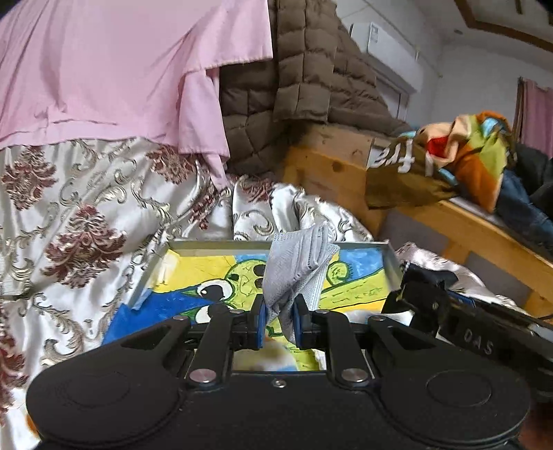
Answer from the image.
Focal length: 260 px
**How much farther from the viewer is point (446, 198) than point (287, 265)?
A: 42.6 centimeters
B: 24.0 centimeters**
B

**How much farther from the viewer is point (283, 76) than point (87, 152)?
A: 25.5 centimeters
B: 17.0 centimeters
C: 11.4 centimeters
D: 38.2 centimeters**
C

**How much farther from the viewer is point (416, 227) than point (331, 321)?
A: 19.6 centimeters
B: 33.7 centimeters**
B

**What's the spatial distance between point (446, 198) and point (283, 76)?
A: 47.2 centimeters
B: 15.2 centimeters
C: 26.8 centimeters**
A

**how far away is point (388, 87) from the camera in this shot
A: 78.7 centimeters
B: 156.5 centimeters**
B

